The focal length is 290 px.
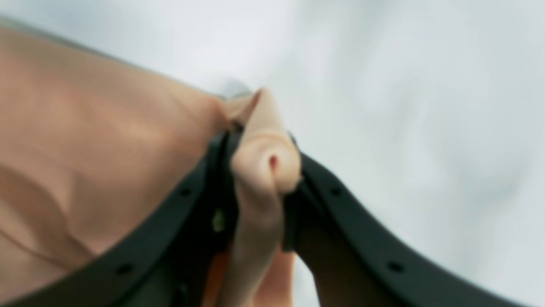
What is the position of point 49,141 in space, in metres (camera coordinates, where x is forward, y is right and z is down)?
(0.113, -0.091, -0.005)

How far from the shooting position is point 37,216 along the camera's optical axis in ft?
0.368

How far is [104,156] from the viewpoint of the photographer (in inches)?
4.58

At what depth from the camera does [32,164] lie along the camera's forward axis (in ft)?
0.364

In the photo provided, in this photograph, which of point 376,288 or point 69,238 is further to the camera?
point 69,238

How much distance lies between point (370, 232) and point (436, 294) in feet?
0.062

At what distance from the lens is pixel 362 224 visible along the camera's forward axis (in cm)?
7.0

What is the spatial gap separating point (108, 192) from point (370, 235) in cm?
10.4

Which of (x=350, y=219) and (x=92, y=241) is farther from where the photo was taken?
(x=92, y=241)

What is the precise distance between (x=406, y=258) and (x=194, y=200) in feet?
0.177

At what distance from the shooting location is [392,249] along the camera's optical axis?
0.063m

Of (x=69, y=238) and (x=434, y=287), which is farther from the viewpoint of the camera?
(x=69, y=238)

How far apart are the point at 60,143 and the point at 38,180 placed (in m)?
0.017

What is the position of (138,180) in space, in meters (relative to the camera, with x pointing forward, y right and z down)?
(0.119, -0.057, 0.011)

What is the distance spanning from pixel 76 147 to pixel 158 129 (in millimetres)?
33

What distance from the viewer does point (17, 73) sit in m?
0.114

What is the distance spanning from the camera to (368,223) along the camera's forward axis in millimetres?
71

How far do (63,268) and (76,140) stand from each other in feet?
0.175

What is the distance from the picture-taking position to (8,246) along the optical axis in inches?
4.37

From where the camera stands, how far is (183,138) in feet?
0.406

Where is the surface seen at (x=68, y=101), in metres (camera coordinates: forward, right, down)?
(0.115, -0.084, -0.021)
